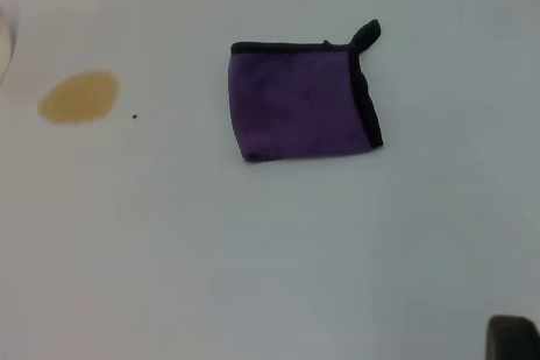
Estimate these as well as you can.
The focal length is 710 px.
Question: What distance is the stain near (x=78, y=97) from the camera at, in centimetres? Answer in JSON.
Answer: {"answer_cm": 59.5}

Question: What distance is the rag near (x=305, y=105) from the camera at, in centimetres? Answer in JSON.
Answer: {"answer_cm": 57.9}

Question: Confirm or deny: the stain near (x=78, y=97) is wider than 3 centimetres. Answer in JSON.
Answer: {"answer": true}

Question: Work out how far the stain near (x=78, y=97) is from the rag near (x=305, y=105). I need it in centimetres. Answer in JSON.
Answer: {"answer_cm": 19.1}

